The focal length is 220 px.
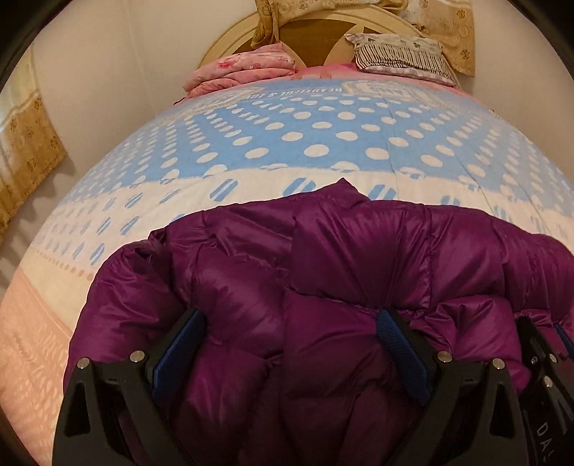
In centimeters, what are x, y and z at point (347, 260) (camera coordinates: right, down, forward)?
(2.6, 0.6, 9.8)

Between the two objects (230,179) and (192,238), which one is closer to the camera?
(192,238)

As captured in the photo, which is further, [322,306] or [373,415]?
[322,306]

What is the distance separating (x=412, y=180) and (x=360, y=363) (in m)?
0.18

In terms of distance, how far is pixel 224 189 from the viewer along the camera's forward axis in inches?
8.28

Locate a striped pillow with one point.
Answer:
(401, 55)

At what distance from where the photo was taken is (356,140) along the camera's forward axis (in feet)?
0.82

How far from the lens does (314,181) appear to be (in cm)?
19.9

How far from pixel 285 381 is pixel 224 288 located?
0.05 m

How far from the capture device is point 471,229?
0.290ft

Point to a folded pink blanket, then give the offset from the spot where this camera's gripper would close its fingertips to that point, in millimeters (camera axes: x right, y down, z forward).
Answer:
(244, 70), offset (-214, -869, 652)

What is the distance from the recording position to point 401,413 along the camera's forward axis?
0.06 meters

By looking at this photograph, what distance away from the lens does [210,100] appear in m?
0.63

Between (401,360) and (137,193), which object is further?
(137,193)

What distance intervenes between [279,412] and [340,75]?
3.400 feet

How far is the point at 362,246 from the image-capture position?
0.317 feet

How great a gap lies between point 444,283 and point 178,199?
24.4 centimetres

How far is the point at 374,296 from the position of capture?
99 millimetres

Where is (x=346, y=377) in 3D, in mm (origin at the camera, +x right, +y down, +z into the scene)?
(23, 52, 75)
